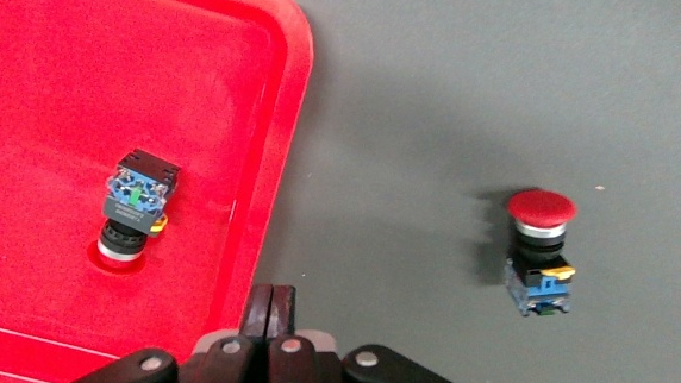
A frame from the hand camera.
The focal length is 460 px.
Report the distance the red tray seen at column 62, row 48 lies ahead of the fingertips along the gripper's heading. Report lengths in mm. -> Something like 129 mm.
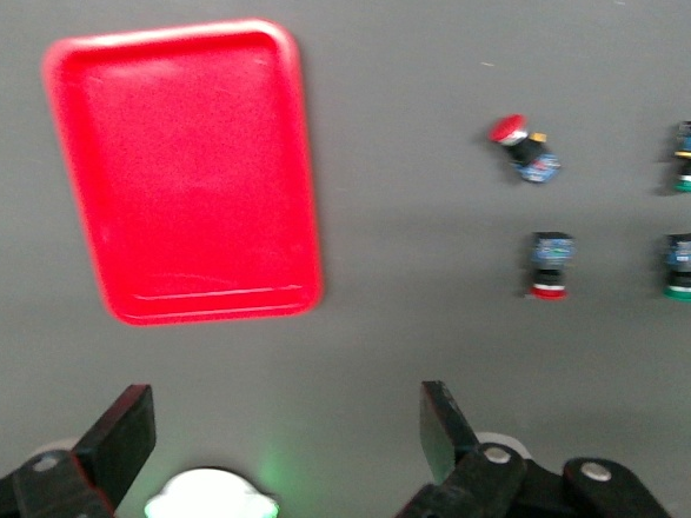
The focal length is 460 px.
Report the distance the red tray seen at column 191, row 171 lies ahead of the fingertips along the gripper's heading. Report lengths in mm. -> Something like 383 mm.
